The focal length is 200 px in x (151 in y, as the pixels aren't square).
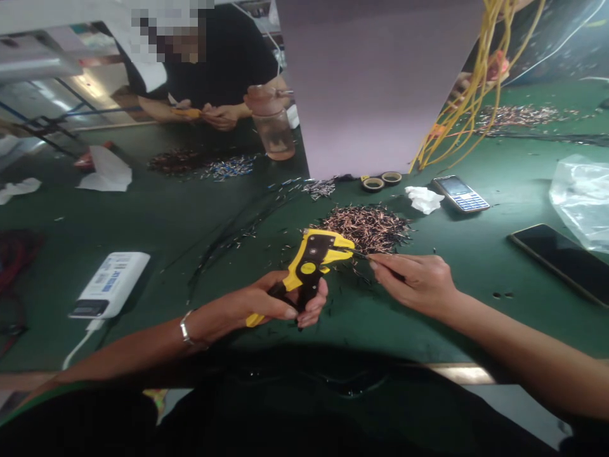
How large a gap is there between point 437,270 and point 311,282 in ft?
0.456

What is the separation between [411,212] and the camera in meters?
0.397

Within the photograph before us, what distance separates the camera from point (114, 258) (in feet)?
1.335

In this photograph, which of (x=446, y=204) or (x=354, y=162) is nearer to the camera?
(x=446, y=204)

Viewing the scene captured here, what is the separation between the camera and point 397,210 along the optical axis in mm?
403

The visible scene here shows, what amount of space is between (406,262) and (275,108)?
47.7 centimetres

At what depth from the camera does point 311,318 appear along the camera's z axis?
0.240 metres

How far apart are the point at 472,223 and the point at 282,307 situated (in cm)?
40.1

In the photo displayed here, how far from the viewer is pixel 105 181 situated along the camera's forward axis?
576mm

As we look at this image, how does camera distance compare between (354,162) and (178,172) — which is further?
(178,172)

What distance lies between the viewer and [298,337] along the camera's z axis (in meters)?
0.293

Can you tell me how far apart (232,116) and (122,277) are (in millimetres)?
612

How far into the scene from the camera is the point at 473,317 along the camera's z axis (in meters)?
0.201

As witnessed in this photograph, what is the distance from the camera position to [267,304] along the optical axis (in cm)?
21.9

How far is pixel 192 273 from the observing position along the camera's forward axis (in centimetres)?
39.6

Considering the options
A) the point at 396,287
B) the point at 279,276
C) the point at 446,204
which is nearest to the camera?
the point at 396,287

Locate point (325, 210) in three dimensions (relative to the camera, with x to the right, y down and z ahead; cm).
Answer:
(4.7, -5.1, 43.3)

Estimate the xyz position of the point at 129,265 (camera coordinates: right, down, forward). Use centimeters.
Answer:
(-32.7, 9.2, 39.5)

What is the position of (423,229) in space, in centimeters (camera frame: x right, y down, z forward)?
(23.0, 0.2, 37.5)

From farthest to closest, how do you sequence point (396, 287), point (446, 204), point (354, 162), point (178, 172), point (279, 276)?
point (178, 172), point (354, 162), point (446, 204), point (279, 276), point (396, 287)

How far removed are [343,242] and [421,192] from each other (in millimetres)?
272

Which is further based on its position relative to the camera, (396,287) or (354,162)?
(354,162)

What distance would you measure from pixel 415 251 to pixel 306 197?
10.62 inches
